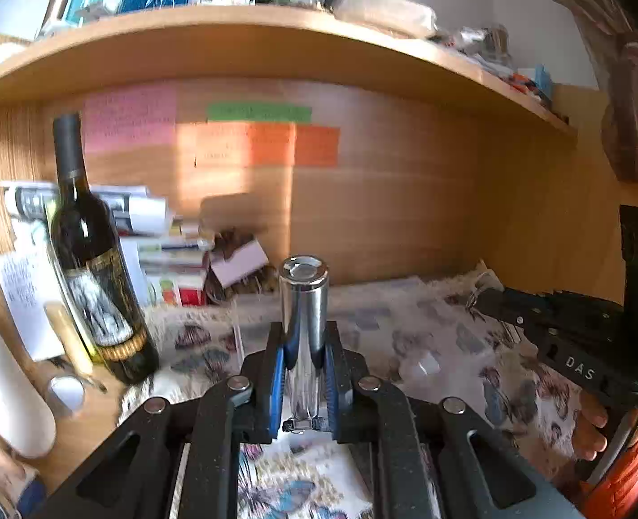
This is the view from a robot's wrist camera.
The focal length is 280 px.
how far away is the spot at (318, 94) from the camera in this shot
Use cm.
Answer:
34 centimeters.
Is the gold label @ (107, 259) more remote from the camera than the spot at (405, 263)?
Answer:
No.
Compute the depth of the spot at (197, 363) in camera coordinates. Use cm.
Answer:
27 centimeters.
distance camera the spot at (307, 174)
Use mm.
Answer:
390 millimeters.
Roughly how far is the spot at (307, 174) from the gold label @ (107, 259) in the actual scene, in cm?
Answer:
29 centimeters.
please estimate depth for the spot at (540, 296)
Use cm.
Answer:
16 centimeters.
